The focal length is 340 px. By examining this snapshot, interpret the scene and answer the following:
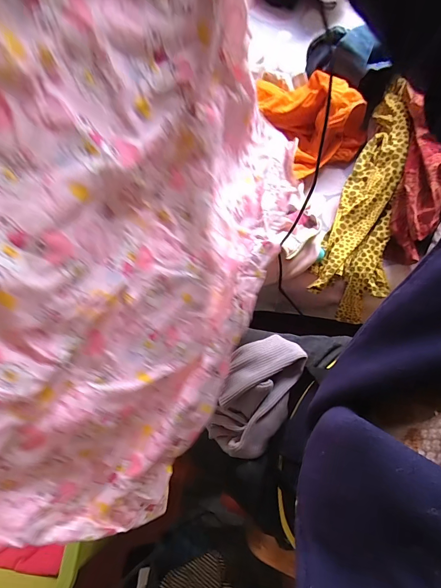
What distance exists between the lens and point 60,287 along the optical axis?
0.983 feet

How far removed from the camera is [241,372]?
496mm

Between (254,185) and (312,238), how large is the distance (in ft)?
0.591

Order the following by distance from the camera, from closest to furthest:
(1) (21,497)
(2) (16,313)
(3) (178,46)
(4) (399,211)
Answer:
(2) (16,313)
(1) (21,497)
(3) (178,46)
(4) (399,211)

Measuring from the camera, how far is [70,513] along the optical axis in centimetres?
35.5

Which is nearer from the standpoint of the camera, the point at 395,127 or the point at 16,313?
the point at 16,313

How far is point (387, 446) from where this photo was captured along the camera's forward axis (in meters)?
0.144

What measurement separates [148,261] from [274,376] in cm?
25.1

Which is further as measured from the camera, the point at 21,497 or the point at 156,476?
the point at 156,476

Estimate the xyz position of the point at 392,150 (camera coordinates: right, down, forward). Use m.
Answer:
(0.335, -0.262, 0.671)

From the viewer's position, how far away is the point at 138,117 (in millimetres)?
336

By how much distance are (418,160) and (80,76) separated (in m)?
0.555

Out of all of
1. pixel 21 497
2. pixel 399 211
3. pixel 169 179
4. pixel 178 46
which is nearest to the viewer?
pixel 21 497

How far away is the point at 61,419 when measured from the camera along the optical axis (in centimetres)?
31.4

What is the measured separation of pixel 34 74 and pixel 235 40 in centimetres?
26.0

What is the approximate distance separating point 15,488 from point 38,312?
0.171 m

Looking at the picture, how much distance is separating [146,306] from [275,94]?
0.571m

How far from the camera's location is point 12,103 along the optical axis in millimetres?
283

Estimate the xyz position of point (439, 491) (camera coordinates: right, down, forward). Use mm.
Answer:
(91, 82, 116)

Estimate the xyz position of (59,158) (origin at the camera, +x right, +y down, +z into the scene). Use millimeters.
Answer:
(-120, -97, 300)

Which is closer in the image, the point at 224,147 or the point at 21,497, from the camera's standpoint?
the point at 21,497

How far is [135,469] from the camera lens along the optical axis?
15.22 inches

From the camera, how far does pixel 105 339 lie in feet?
1.115
